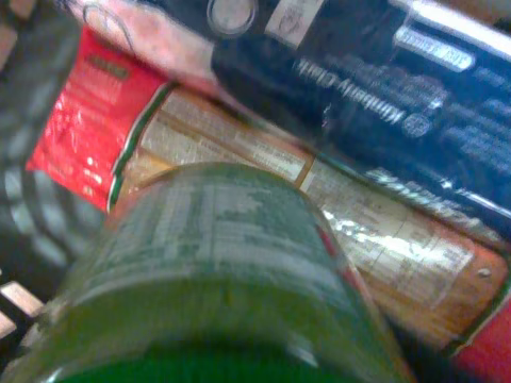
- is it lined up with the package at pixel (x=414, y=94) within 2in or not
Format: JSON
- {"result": false}
